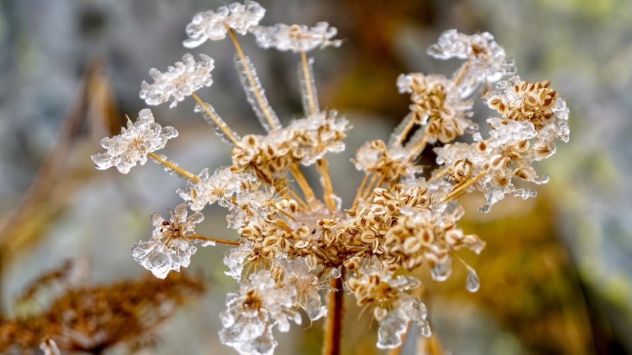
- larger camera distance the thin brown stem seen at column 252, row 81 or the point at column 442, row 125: the thin brown stem seen at column 252, row 81
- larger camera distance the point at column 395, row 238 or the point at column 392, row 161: the point at column 392, row 161
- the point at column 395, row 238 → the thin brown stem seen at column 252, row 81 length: 2.6 in
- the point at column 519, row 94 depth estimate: 4.6 in
